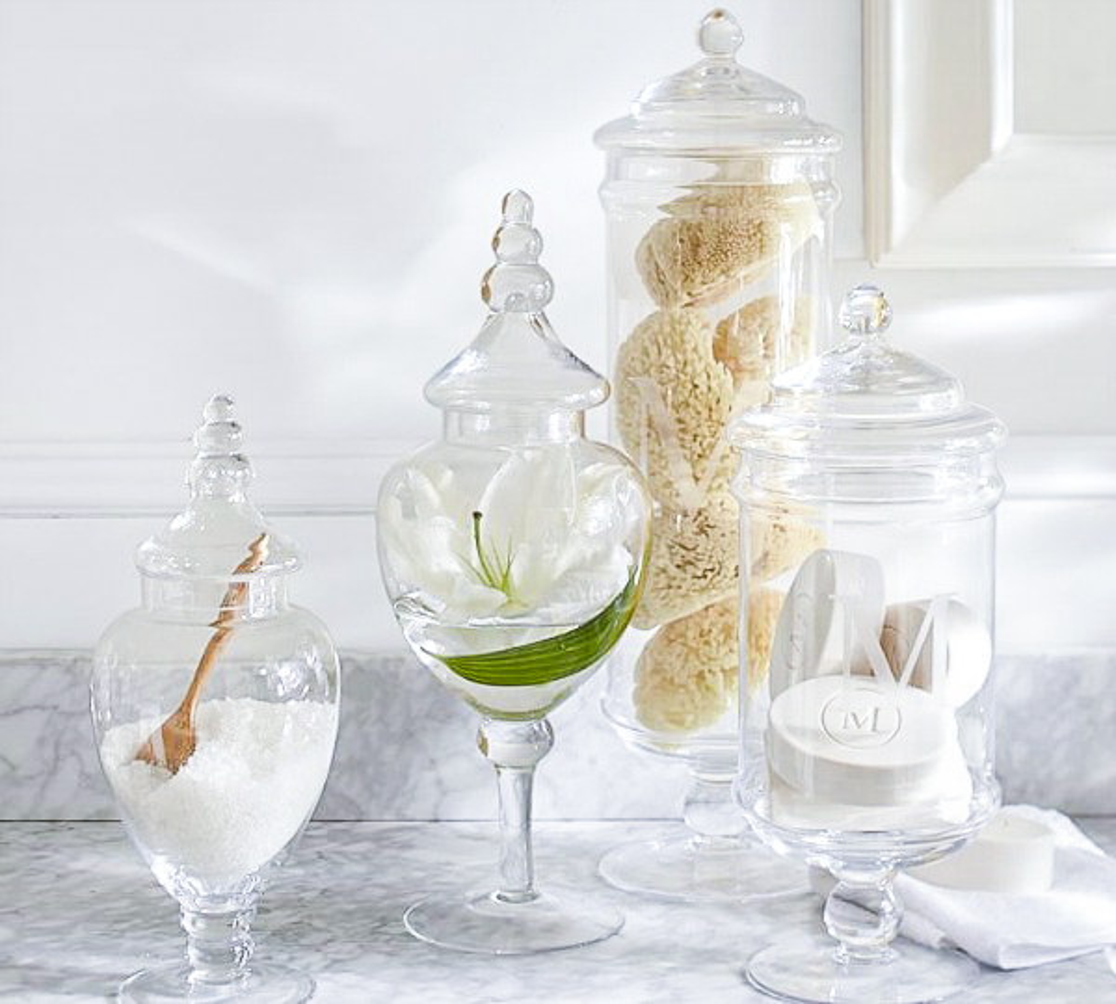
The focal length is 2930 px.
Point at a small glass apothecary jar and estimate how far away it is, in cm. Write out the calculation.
Position in the image: (214, 720)
Endpoints: (214, 999), (220, 396)
Size in pixels = √((220 − 214)² + (999 − 396)²) = 603 px
Actual size ≈ 27.0 cm
Distance = focal length × actual size / size in pixels = 2930 × 27.0 / 603 = 131.2 cm
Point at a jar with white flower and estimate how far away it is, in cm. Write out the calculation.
Position in the image: (512, 571)
Endpoints: (512, 951), (518, 192)
Size in pixels = √((518 − 512)² + (951 − 192)²) = 759 px
Actual size ≈ 35.5 cm
Distance = focal length × actual size / size in pixels = 2930 × 35.5 / 759 = 137.0 cm
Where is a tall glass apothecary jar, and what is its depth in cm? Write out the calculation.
Position in the image: (677, 404)
Endpoints: (685, 895), (722, 10)
Size in pixels = √((722 − 685)² + (895 − 10)²) = 886 px
Actual size ≈ 43.7 cm
Distance = focal length × actual size / size in pixels = 2930 × 43.7 / 886 = 144.5 cm
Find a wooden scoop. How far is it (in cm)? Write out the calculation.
Position in the image: (183, 716)
Endpoints: (160, 765), (265, 534)
Size in pixels = √((265 − 160)² + (765 − 534)²) = 254 px
Actual size ≈ 11.3 cm
Distance = focal length × actual size / size in pixels = 2930 × 11.3 / 254 = 130.4 cm
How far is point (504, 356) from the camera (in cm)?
139.3
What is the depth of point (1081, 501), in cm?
160.9
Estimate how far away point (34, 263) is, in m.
1.604
